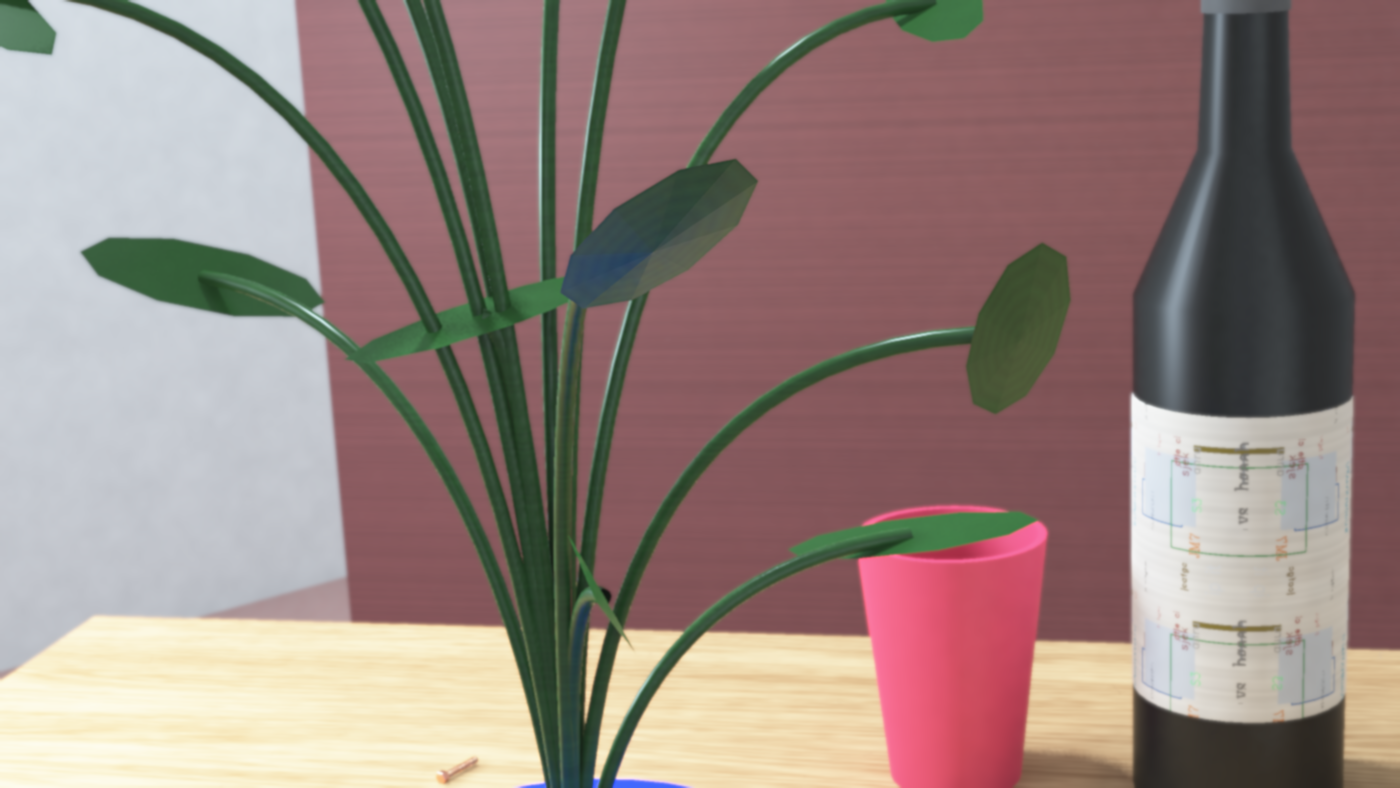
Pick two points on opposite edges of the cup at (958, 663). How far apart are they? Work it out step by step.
Actual size ≈ 5.9 cm
Endpoints: (876, 676), (1033, 653)
Size in pixels = √((1033 - 876)² + (676 - 653)²) = 159 px
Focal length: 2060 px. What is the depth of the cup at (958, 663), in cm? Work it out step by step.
Distance from the camera = focal length · actual size / size in pixels = 2060 · 5.9 / 159 = 76.4 cm
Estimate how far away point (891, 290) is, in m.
1.256
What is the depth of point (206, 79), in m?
3.641
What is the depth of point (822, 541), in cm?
52.7
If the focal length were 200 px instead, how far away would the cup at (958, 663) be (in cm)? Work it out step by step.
Distance from the camera = focal length · actual size / size in pixels = 200 · 5.9 / 159 = 7.4 cm
